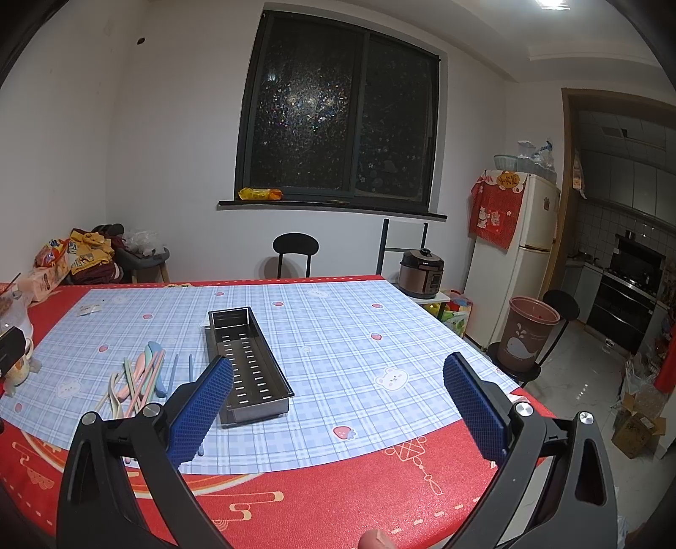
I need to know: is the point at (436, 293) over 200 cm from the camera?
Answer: no
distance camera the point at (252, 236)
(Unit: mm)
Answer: 1451
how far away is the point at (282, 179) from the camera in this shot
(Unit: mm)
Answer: 1495
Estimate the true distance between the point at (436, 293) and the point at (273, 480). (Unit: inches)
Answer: 59.5
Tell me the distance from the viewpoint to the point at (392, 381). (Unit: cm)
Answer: 42.6
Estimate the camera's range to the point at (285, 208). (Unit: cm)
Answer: 146.0
